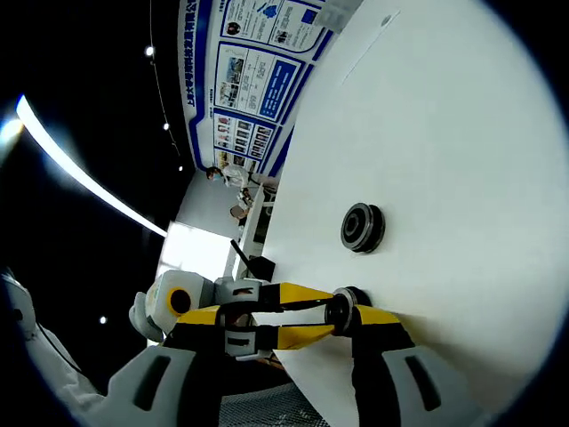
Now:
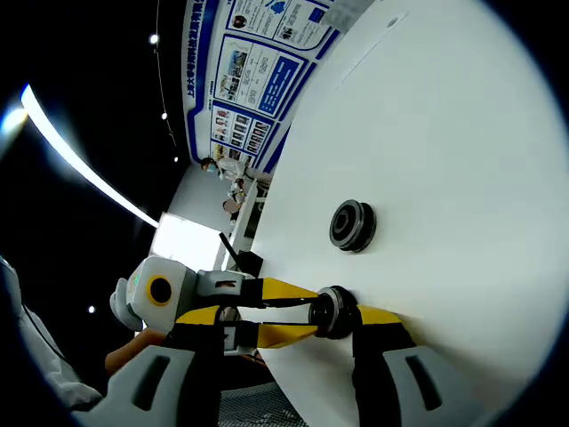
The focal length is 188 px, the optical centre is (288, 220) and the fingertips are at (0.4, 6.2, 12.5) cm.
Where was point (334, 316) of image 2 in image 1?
[350, 315]
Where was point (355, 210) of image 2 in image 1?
[364, 213]
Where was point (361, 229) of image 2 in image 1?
[371, 230]
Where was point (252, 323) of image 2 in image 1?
[271, 326]
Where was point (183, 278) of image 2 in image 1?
[201, 289]
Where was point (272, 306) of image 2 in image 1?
[289, 309]
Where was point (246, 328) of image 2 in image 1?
[265, 332]
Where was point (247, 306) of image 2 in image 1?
[265, 311]
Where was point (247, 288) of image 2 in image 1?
[264, 294]
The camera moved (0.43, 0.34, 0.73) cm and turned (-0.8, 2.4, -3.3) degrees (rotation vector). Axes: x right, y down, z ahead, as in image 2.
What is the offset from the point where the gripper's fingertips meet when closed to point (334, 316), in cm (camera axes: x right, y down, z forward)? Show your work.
Same point in image 1: (350, 315)
Lens distortion: too large to triangulate
Depth ≈ 11.6 cm
Right of the camera ≈ 3.2 cm
Down from the camera ≈ 6.7 cm
From the fingertips = (right, down, depth) − fingertips = (3.2, 6.7, 11.6) − (0.4, 6.2, 12.5) = (2.8, 0.5, -0.9) cm
Would the fingertips close on that exact spot? maybe
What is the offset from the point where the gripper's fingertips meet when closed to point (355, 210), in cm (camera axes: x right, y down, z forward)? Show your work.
Same point in image 1: (364, 213)
Lens distortion: small
Corrected for the turn = (364, 213) rotated by (0.8, -2.4, 3.3) degrees = (355, 215)
Shift in y = 215 − 210 = 5 px, too small to triangulate
Depth ≈ 14.1 cm
Right of the camera ≈ 5.2 cm
Down from the camera ≈ -0.8 cm
From the fingertips = (right, down, depth) − fingertips = (5.2, -0.8, 14.1) − (0.4, 6.2, 12.5) = (4.8, -7.0, 1.6) cm
Would the fingertips close on that exact spot? no
